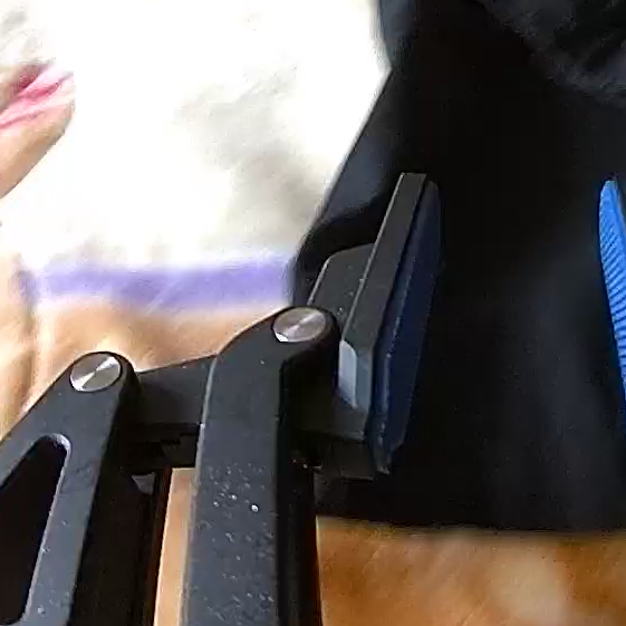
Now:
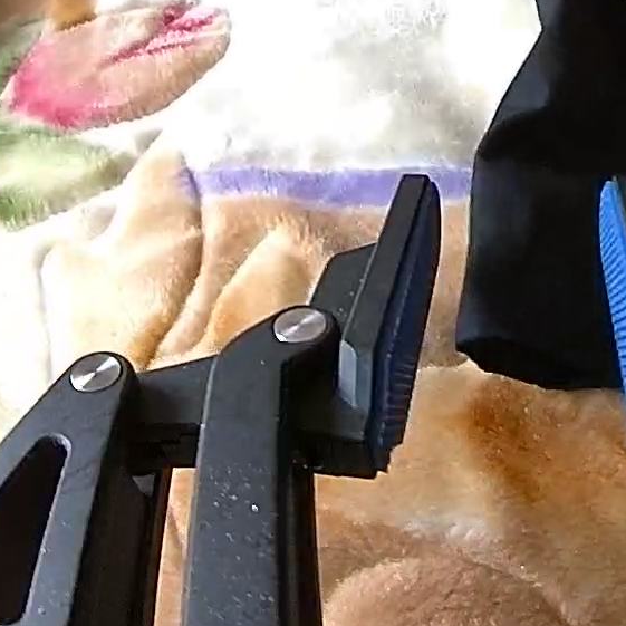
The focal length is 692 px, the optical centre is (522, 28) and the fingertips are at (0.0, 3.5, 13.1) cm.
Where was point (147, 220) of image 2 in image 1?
out of view
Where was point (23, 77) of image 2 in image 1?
out of view
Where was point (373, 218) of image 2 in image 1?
[204, 326]
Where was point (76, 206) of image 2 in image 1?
out of view
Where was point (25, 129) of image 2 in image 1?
out of view
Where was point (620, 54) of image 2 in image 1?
[477, 95]
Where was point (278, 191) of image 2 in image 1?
[109, 295]
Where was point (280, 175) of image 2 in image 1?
[111, 276]
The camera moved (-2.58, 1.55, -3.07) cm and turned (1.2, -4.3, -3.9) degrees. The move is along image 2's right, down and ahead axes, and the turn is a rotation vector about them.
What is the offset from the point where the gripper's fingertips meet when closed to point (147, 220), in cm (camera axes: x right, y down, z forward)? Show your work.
In image 1: out of view, so can't triangulate
Depth: about 15.0 cm
Right of the camera: about -9.4 cm
Down from the camera: about 4.8 cm
Offset = (right, down, depth) - fingertips = (-9.4, 4.8, 15.0) - (0.0, 3.5, 13.1) = (-9.4, 1.3, 1.9) cm
If I closed now, would that point be between the fingertips? no
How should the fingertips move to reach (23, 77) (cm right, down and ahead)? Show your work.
In image 1: out of view, so can't triangulate
Depth: about 19.0 cm
Right of the camera: about -17.0 cm
Down from the camera: about 1.7 cm
Offset = (right, down, depth) - fingertips = (-17.0, 1.7, 19.0) - (0.0, 3.5, 13.1) = (-17.0, -1.8, 5.9) cm
If I closed now, would that point be between the fingertips? no
